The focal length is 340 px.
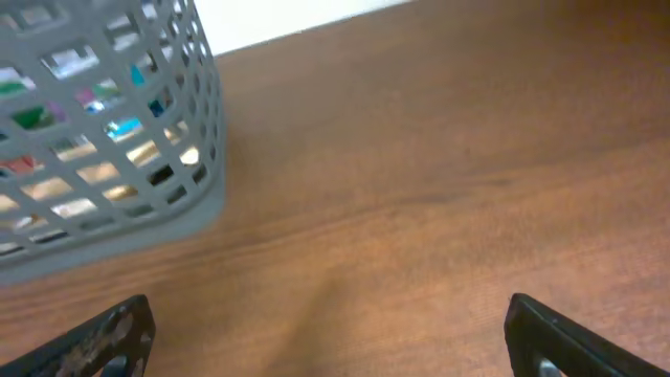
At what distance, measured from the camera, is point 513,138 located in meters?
0.307

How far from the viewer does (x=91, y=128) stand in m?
0.210

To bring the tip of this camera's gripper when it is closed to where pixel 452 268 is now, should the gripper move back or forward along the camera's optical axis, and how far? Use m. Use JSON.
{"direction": "forward", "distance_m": 0.140}

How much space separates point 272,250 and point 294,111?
0.192m

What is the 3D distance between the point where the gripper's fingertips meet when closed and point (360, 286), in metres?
0.149

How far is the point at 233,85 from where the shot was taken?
47.7cm

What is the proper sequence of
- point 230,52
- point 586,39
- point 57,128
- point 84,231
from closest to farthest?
point 57,128, point 84,231, point 586,39, point 230,52

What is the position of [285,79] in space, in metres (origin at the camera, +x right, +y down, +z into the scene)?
(-0.063, -0.147, 0.461)

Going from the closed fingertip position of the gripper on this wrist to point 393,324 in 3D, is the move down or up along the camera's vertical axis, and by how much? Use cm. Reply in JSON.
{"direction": "down", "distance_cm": 5.3}

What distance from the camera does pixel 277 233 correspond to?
284mm

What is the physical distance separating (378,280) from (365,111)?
20.3cm

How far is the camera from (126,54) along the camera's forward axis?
192 millimetres

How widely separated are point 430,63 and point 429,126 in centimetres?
12.4

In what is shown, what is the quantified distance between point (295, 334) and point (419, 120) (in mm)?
236

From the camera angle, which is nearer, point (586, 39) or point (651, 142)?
point (651, 142)

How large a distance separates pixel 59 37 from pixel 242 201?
0.180 m

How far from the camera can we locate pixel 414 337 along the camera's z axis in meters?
0.209

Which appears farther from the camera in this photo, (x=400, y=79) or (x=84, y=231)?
(x=400, y=79)

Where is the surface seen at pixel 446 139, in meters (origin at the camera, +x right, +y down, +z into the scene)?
(0.109, -0.045, 0.323)

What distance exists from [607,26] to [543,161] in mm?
256

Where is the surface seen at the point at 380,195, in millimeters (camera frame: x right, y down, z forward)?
(42, 7, 291)

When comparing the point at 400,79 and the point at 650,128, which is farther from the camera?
the point at 400,79

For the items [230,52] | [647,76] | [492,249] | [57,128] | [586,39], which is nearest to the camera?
[57,128]

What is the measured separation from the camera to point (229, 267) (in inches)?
10.61

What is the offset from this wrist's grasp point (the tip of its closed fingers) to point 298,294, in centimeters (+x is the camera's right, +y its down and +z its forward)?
(-2.3, 4.2, 14.8)

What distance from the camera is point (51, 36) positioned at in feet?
0.557

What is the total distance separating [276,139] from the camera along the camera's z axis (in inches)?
14.67
